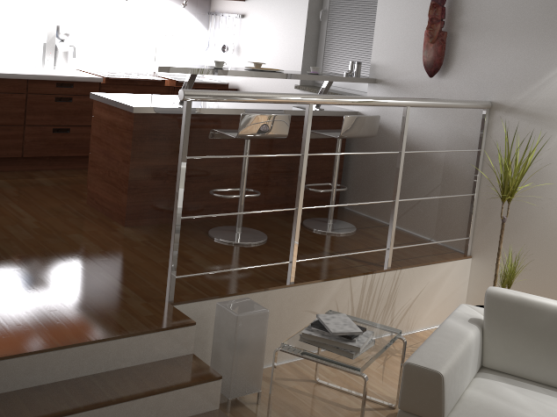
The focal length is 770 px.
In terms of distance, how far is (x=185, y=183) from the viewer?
524 centimetres

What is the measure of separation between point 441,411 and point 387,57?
3226mm

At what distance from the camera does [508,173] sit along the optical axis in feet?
13.8

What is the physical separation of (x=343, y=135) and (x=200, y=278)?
1551 millimetres

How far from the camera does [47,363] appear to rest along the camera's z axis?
325cm

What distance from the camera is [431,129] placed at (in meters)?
5.42

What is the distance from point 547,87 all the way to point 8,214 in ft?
11.5

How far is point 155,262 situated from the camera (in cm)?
443

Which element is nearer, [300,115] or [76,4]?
[300,115]

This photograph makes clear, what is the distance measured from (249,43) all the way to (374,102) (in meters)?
3.04

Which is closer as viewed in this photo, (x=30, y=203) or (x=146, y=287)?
(x=146, y=287)

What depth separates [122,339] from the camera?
3442 millimetres

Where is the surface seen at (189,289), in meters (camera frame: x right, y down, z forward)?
(-0.46, 0.41, 4.07)

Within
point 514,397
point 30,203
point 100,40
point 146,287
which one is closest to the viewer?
point 514,397

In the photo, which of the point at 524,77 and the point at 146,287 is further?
the point at 524,77

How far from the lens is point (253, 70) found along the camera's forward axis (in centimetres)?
521

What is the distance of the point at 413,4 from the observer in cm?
546

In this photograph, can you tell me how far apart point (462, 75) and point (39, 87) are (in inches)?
132

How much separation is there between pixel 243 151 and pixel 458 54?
1623mm

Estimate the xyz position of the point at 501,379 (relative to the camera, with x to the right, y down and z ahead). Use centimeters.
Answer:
(99, 75, 353)

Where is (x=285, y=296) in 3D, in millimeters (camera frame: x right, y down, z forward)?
(42, 472, 4302)

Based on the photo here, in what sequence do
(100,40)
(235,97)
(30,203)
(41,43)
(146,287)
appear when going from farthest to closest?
(100,40)
(41,43)
(30,203)
(146,287)
(235,97)

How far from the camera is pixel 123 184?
504cm
